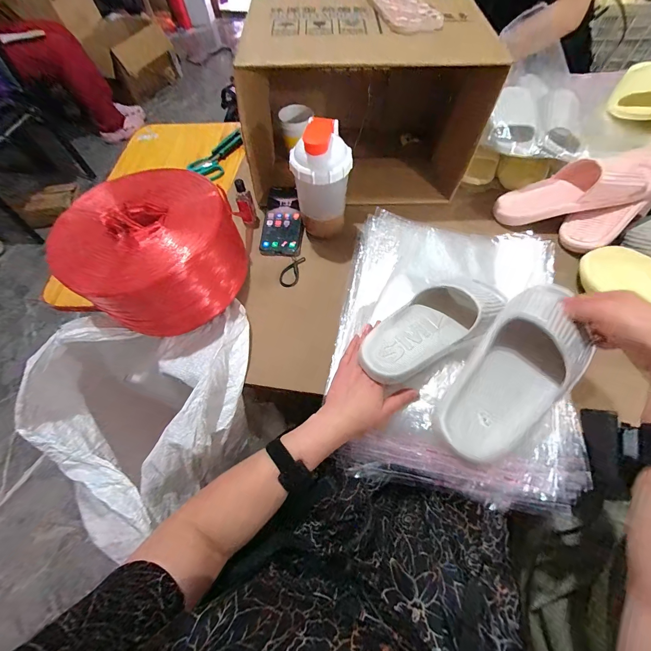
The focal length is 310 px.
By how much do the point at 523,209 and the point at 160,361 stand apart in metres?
0.714

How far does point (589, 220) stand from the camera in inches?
23.13

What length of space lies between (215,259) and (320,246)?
22.2 centimetres

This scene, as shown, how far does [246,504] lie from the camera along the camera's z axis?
0.373 meters

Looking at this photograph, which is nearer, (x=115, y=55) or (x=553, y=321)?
(x=553, y=321)

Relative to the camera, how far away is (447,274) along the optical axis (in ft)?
1.769

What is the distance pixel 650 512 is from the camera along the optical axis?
272 mm

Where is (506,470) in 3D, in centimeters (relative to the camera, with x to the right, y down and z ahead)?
(23.4, 18.7, 40.1)

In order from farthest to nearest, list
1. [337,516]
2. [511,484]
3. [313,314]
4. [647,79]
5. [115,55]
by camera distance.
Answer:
1. [115,55]
2. [647,79]
3. [313,314]
4. [337,516]
5. [511,484]

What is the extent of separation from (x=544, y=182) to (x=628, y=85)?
43.1 cm

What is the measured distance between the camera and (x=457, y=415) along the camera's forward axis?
1.181ft

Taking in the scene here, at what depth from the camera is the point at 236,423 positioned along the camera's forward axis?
494 mm

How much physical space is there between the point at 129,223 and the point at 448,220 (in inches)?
22.28

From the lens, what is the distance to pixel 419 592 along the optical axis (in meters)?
0.382

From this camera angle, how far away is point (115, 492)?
44.7 centimetres

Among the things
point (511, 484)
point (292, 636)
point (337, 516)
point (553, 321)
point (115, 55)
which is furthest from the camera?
point (115, 55)

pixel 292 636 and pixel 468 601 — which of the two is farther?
pixel 468 601

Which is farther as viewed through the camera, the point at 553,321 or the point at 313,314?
the point at 313,314

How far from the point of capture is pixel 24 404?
438 millimetres

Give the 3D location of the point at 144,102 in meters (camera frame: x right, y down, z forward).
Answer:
(-1.277, -1.567, 2.186)

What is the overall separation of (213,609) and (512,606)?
0.433 meters

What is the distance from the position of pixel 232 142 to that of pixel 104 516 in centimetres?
83.2

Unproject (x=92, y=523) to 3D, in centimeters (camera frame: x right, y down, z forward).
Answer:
(-39.3, 33.4, 52.4)
